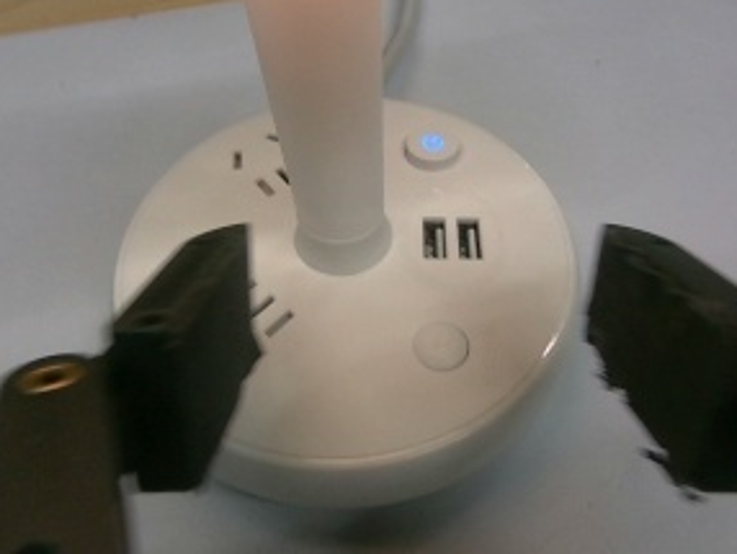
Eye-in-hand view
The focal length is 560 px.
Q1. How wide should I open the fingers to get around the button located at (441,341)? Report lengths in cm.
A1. Approx. 1.1cm

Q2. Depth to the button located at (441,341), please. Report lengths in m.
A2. Approx. 0.125m

